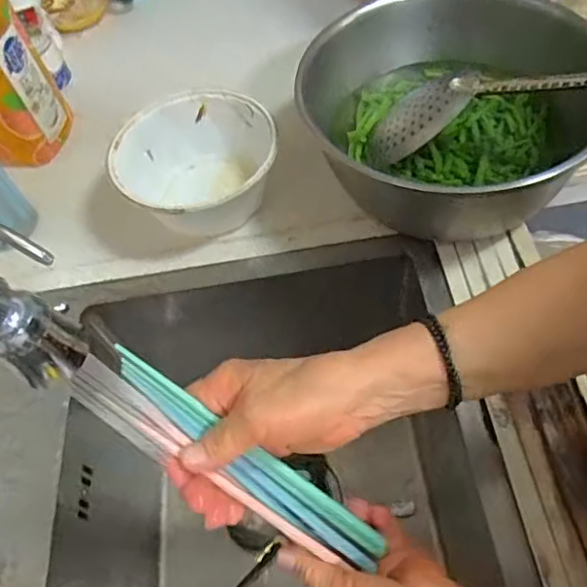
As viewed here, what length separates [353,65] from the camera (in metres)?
0.606

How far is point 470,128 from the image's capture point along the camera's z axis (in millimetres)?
577

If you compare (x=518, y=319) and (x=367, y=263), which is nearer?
(x=518, y=319)

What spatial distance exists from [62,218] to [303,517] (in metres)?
0.439

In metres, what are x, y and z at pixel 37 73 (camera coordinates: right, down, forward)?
(-0.281, -0.246, 0.636)

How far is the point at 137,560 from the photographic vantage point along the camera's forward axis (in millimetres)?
650

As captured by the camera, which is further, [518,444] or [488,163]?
[488,163]

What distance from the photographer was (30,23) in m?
0.699

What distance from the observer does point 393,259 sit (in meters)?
0.549

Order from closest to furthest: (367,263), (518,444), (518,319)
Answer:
(518,319) → (518,444) → (367,263)

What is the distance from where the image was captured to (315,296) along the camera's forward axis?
56.9cm

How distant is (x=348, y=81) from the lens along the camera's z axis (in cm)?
61.3

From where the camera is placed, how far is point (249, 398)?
12.45 inches

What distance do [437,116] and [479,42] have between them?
0.509 feet

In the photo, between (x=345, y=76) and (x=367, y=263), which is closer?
(x=367, y=263)

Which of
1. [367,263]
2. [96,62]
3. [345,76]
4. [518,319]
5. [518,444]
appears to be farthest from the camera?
[96,62]

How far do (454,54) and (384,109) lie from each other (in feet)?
0.338

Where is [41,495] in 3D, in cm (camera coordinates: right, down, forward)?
(-19.9, 15.9, 48.1)

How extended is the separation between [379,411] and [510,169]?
1.124 ft

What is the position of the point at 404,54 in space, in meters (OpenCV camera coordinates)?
(0.126, -0.270, 0.616)

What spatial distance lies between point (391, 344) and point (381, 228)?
0.851ft

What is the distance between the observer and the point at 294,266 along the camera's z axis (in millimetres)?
563

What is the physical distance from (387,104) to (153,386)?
432mm
